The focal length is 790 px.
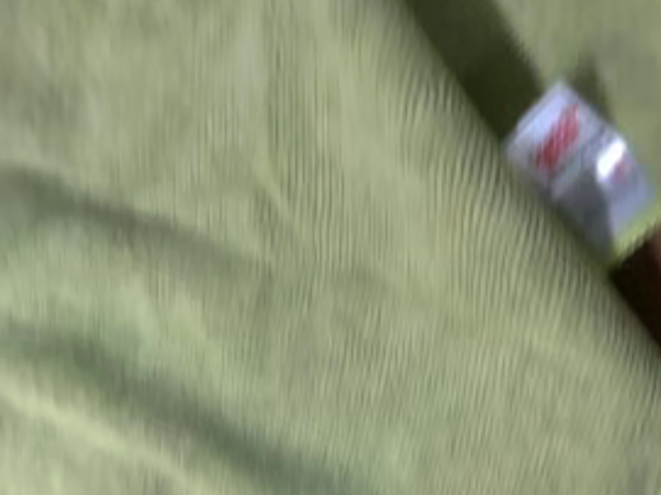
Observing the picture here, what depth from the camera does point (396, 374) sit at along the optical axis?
0.225m

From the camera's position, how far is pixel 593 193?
0.629ft

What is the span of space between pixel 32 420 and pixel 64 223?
7.5 cm

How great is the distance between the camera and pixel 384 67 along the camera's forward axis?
0.198m

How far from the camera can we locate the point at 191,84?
0.229m

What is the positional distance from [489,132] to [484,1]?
0.031 metres

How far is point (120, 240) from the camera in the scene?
0.821 ft

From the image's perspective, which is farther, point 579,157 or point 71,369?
point 71,369

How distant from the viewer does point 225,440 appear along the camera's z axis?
9.98 inches

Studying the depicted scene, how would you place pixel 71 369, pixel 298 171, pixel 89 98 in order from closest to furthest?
1. pixel 298 171
2. pixel 89 98
3. pixel 71 369

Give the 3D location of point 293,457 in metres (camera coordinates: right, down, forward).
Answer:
(-0.011, 0.065, 0.245)

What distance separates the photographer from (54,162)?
0.253m

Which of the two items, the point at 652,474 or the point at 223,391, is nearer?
the point at 652,474

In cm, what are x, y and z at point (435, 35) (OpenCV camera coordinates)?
(2.6, -5.2, 19.7)

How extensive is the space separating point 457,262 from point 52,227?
13.1 cm

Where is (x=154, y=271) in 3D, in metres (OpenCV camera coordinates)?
(-0.053, 0.008, 0.248)

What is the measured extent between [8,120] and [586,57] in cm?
17.3

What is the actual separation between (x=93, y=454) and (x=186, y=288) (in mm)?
76

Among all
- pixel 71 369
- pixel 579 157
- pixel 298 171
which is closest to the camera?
pixel 579 157

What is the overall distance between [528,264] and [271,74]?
0.270 ft

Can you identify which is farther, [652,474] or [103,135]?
[103,135]

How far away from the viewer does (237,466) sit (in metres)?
0.254

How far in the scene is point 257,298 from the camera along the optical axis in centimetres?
23.7
